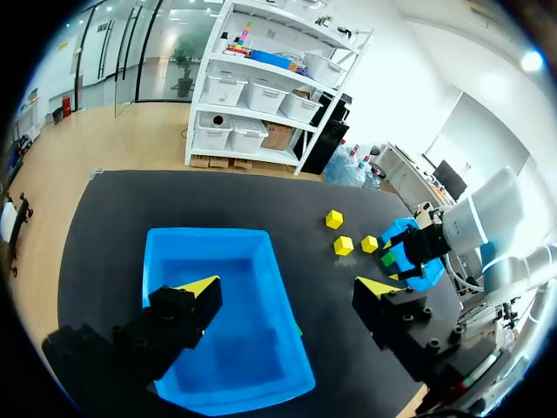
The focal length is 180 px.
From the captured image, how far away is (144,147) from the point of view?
1287 mm

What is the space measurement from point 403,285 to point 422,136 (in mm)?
3583

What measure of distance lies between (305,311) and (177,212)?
0.287m

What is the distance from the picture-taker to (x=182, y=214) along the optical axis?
301mm

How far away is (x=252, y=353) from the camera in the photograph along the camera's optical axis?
19.9 cm

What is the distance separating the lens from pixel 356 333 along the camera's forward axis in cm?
27.1

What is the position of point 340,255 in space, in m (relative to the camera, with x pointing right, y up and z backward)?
(0.120, -0.095, -0.389)

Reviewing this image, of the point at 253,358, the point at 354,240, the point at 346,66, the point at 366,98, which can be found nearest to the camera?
the point at 253,358

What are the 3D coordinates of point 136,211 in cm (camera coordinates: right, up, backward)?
(-28.2, 0.3, -25.8)

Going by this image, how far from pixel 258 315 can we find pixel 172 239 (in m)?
0.163

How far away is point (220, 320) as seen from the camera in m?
0.214

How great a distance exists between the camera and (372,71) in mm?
1599

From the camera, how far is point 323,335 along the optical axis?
0.823ft

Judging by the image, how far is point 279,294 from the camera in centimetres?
21.1

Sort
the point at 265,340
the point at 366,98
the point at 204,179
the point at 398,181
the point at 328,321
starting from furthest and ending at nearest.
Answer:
the point at 398,181 > the point at 366,98 > the point at 204,179 > the point at 328,321 > the point at 265,340

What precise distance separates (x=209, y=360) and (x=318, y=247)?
29.6 centimetres

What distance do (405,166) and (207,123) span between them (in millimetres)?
3282

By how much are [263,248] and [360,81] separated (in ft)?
7.831

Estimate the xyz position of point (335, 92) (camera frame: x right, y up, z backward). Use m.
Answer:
(0.410, 1.014, -1.270)

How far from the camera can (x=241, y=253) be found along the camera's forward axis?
0.916 feet

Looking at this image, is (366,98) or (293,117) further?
(366,98)

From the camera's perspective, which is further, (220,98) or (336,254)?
(220,98)

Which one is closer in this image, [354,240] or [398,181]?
[354,240]
